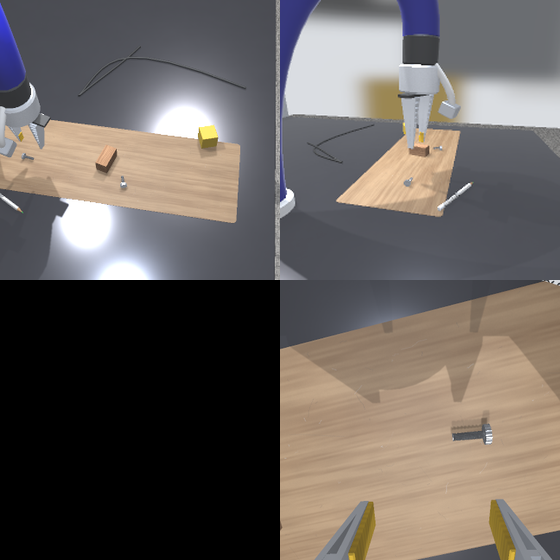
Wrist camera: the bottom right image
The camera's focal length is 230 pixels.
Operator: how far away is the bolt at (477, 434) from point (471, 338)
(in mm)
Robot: About 63mm, straight-line.
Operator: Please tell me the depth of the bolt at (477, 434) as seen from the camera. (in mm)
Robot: Its depth is about 153mm.
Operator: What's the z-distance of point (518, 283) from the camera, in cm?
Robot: The depth is 12.7cm.
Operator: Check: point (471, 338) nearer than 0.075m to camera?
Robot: no
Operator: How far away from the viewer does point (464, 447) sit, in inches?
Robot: About 6.6in from the camera.
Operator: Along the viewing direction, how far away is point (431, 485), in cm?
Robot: About 18.0cm.
